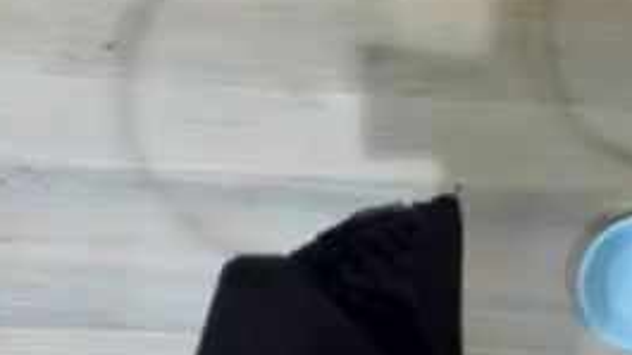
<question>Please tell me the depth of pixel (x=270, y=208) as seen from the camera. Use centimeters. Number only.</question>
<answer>46.9</answer>
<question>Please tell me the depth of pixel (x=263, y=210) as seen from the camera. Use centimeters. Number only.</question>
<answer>47.0</answer>
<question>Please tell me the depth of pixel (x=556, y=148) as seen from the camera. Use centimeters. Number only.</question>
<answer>44.2</answer>
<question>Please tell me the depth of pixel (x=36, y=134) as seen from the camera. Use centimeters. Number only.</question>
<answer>47.4</answer>
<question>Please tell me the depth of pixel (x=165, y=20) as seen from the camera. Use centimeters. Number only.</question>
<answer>45.2</answer>
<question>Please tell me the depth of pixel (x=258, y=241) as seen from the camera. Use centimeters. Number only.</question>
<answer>47.4</answer>
